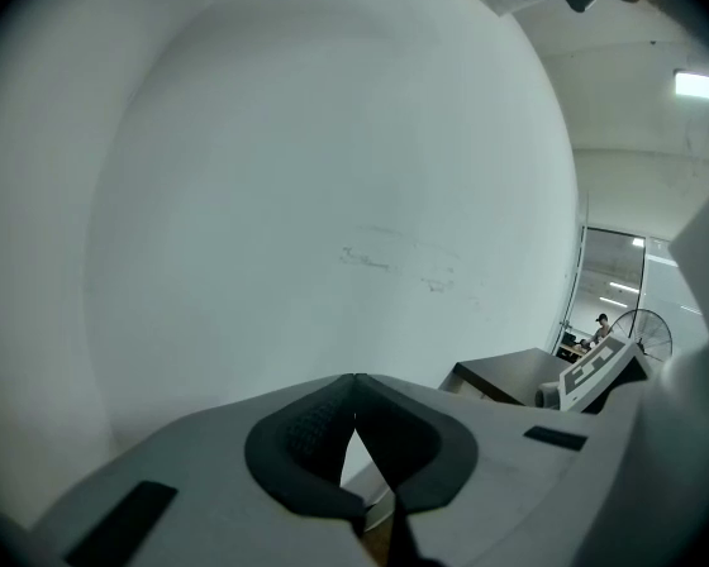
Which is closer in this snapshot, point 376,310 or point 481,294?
point 376,310

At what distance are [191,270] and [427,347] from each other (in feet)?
1.077

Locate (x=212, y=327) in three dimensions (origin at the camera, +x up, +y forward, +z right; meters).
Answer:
(-0.042, 0.154, -0.135)

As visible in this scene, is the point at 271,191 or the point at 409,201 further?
the point at 409,201

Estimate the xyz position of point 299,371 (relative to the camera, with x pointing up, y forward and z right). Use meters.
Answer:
(-0.103, 0.207, -0.064)

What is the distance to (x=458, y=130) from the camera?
0.211 meters

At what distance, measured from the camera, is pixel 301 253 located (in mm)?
173

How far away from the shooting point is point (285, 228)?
0.161 meters

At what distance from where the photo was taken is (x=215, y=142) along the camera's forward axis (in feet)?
0.378

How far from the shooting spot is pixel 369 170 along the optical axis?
17.6 centimetres

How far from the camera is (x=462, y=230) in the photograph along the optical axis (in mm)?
258

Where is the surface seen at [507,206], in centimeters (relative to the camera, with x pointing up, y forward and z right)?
(15.3, 30.7, 30.5)

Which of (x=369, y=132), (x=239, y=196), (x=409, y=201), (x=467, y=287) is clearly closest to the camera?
(x=239, y=196)

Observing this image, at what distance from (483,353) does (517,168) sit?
442 millimetres

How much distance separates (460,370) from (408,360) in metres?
0.187

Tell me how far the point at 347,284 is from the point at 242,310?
4.25 inches

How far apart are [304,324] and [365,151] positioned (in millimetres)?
189

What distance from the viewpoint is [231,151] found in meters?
0.123

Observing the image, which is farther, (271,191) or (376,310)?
(376,310)

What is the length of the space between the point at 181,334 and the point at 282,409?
0.517ft

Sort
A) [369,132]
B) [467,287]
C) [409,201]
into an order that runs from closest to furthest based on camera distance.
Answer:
1. [369,132]
2. [409,201]
3. [467,287]

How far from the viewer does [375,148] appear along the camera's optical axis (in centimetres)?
17.2

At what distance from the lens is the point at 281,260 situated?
167 millimetres
